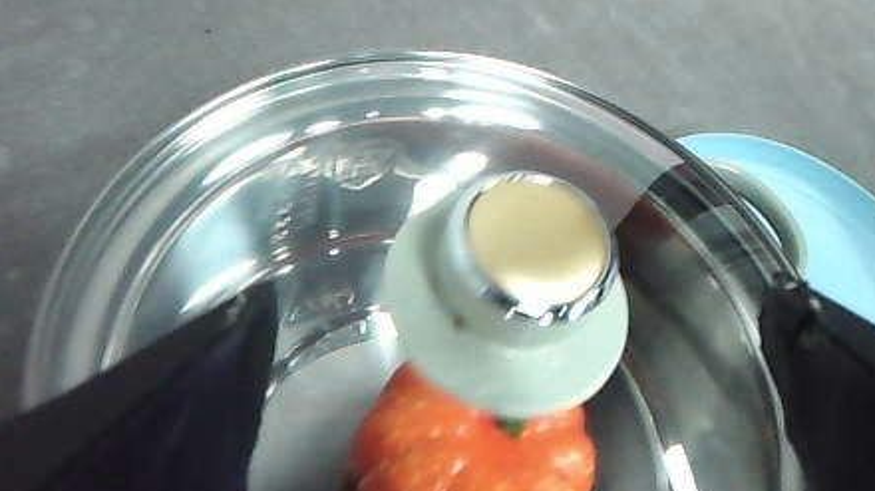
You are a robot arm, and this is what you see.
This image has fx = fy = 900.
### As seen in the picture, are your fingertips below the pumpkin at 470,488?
No.

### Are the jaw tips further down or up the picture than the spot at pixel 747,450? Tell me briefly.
The jaw tips are further up in the picture.

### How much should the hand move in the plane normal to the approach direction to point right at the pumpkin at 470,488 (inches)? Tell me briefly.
Move 0.6 inches to the left and 5.2 inches down.

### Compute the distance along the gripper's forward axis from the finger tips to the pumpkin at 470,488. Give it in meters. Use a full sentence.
Along where the gripper points, the separation between its tips and the pumpkin at 470,488 is 0.108 meters.

